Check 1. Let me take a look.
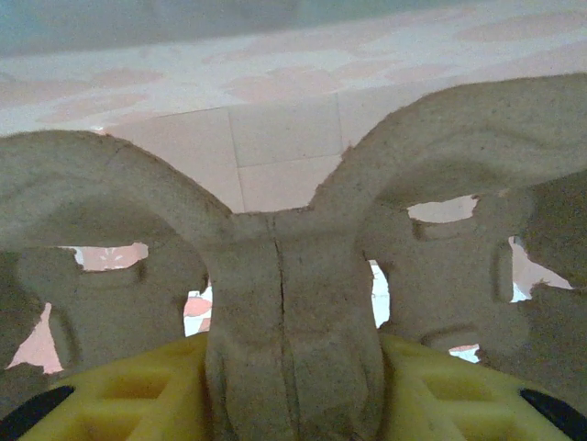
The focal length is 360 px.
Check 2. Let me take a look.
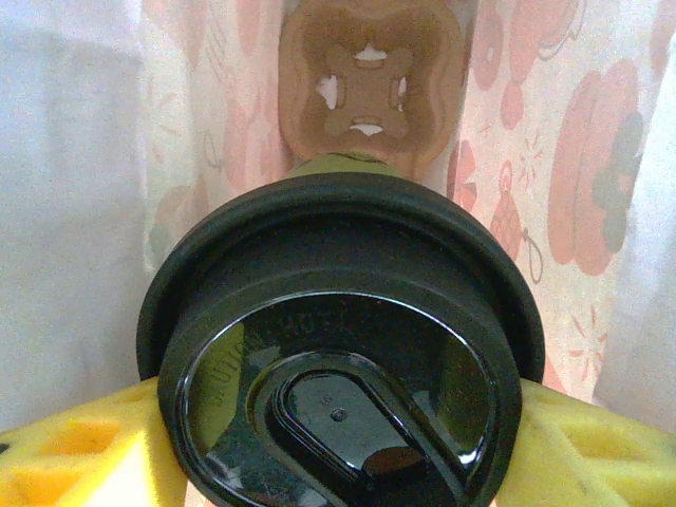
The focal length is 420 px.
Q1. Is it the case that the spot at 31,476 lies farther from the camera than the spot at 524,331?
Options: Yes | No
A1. No

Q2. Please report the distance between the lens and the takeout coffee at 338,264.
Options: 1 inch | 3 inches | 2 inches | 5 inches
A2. 3 inches

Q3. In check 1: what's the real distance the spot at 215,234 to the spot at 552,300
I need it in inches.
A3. 4 inches.

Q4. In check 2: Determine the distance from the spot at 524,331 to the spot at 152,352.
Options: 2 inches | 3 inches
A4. 3 inches

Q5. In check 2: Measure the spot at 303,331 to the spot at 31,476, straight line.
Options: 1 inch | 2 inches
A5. 2 inches

